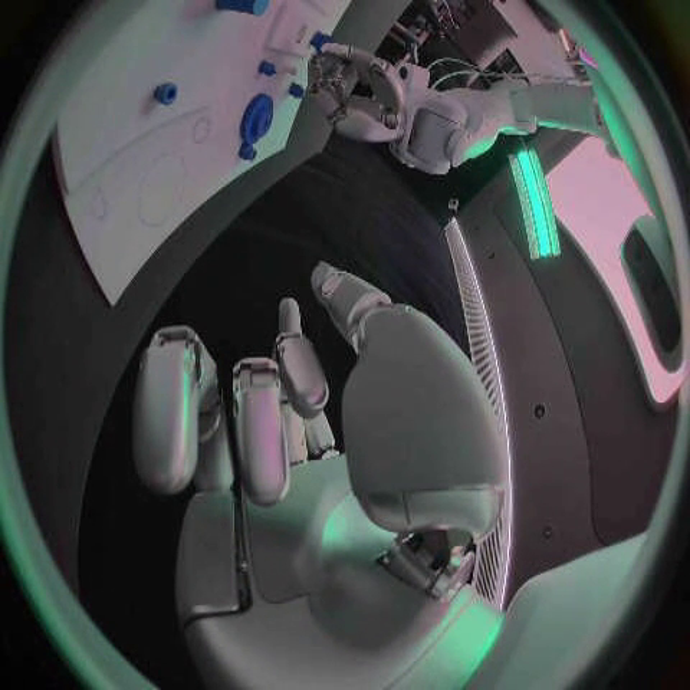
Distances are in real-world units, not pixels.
Prompt: What's the distance between the spot at pixel x=196, y=240 and the spot at pixel x=200, y=232? A rough figure will do.
Response: 13 millimeters

Prompt: Please determine whether the spot at pixel x=286, y=143 is closer to the camera than the spot at pixel x=219, y=224.
A) No
B) Yes
Response: A

Prompt: How far apart, point to point, are the spot at pixel x=286, y=143 and the spot at pixel x=285, y=166?
A) 89 millimeters
B) 190 millimeters
C) 404 millimeters
D) 42 millimeters
Response: A

Prompt: nearer the camera? the spot at pixel x=285, y=166 or the spot at pixel x=200, y=232
A) the spot at pixel x=285, y=166
B) the spot at pixel x=200, y=232
Response: B

Prompt: I need the actual distance from the spot at pixel x=288, y=154 to the spot at pixel x=286, y=158, not the on-screen one. A rough figure will do.
Response: 12 millimeters

Prompt: Give the depth of the spot at pixel x=286, y=158 relative to the camera.
A) 183 millimeters
B) 395 millimeters
C) 849 millimeters
Response: B

Prompt: From this vantage point, how far off is the spot at pixel x=288, y=154?
A) 384 millimeters
B) 172 millimeters
C) 116 millimeters
D) 257 millimeters
Response: A

